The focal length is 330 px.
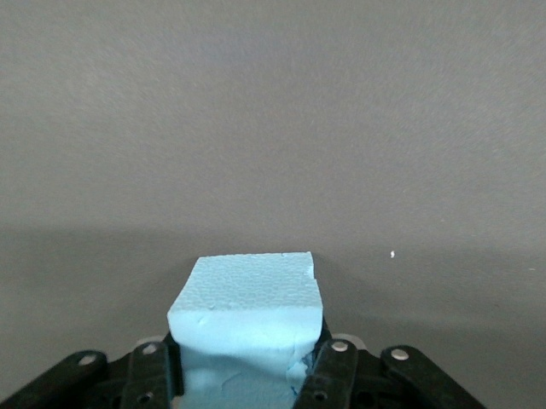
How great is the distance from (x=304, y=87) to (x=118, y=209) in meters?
0.115

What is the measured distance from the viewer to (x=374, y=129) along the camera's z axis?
16.4cm

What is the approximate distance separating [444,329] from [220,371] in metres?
0.121

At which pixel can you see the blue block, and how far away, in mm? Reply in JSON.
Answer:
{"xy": [247, 299], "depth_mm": 129}

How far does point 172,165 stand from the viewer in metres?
0.170

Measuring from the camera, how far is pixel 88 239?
6.95 inches

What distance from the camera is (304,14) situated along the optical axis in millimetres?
158

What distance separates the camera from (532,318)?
0.561ft

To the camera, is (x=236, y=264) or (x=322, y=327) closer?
(x=322, y=327)

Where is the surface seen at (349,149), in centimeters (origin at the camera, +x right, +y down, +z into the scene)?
(3.7, -2.9, 16.5)

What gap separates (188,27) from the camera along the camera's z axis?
0.161 meters

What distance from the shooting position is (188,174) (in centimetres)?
17.0

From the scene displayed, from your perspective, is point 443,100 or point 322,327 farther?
point 443,100

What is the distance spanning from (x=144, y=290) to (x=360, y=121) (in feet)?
0.471

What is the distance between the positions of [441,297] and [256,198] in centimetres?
11.0

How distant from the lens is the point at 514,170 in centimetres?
16.3

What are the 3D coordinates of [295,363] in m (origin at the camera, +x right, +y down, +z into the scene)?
(0.008, 0.059, 0.125)
